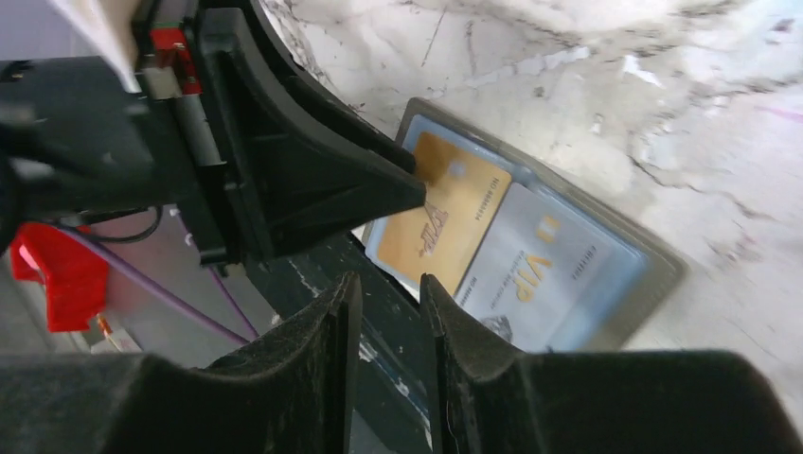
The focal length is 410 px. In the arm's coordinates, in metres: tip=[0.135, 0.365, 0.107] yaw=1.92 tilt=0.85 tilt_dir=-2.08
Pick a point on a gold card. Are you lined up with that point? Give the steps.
Gold card: pixel (433, 234)
Spot straight below the gripper: (487, 232)
Gap right in the picture ≈ -0.032 m
Gap up in the picture ≈ -0.006 m
Picture right, in the arm's axes = (cos(yaw), sin(yaw)) = (cos(1.92), sin(1.92)) = (-0.342, 0.940)
Picture up, in the arm's axes = (-sin(yaw), cos(yaw)) = (-0.940, -0.342)
Move = gap right * picture right + gap up * picture up = -0.032 * (-0.342, 0.940) + (-0.006) * (-0.940, -0.342) = (0.017, -0.028) m
Goal = tip + move = (0.135, 0.365) + (0.017, -0.028) = (0.152, 0.337) m
Length of the move = sqrt(0.017^2 + (-0.028)^2) = 0.033 m
Lined up (within 0.02 m)? 0.033 >= 0.02, so no
